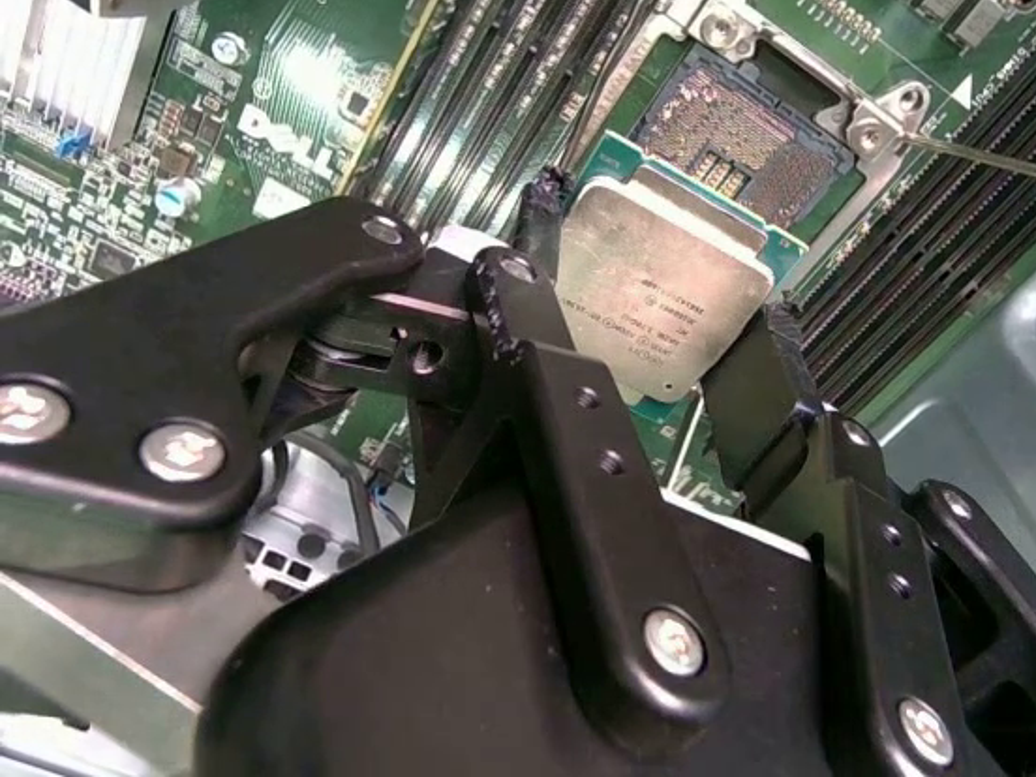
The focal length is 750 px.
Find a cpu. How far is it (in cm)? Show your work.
Location: (657, 261)
Edges: (561, 228), (740, 330)
Size in pixels = √((740 − 561)² + (330 − 228)²) = 206 px
Physical size ≈ 4.0 cm
Depth = focal length × physical size / size in pixels = 750 × 4.0 / 206 = 14.6 cm
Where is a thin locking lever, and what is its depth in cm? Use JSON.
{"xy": [1033, 169], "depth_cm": 14.3}
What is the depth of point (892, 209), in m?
0.198
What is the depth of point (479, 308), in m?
0.107
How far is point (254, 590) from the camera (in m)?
0.066
